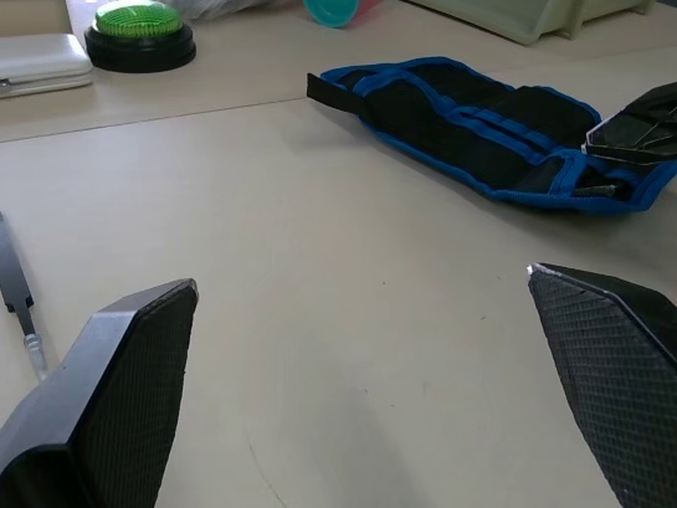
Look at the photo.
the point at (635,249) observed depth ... 26 cm
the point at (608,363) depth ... 8 cm
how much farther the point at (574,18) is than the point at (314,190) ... 24 cm
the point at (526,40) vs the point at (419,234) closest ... the point at (419,234)
